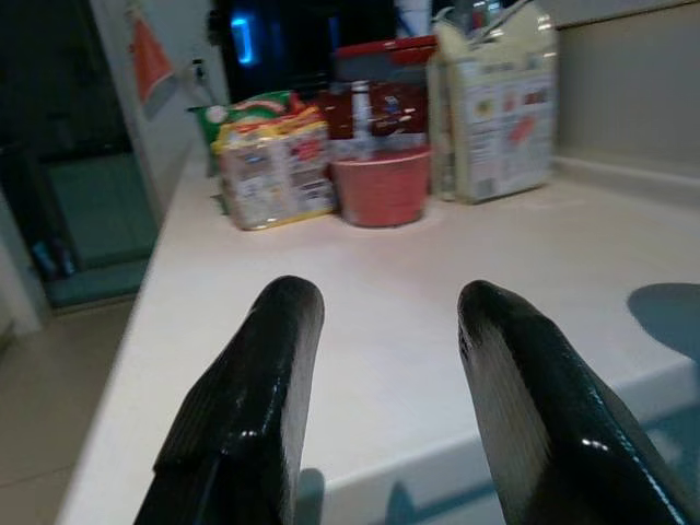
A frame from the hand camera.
Could you estimate how far the surface at (669,290) is from the camera in cm? Leave out the unit.
33.9
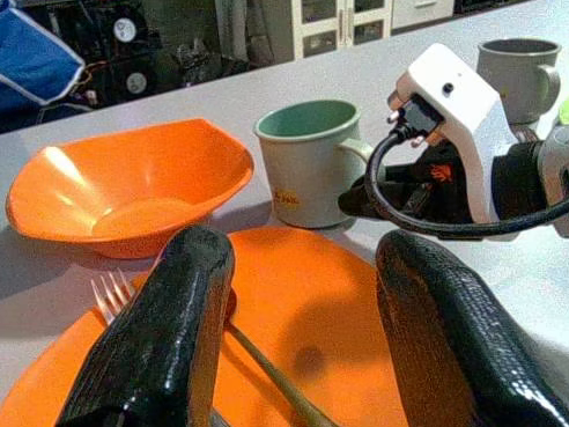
Could you estimate how far the surface at (352,285) is from the camera in cm? Leave out the unit.
29.7
